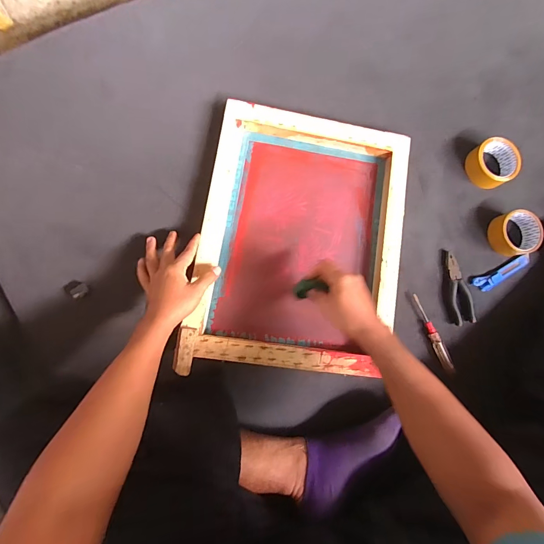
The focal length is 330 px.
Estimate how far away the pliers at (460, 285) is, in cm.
65.8
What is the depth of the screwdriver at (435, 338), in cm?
63.9
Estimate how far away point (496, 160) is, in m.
0.672
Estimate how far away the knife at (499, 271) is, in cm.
69.6
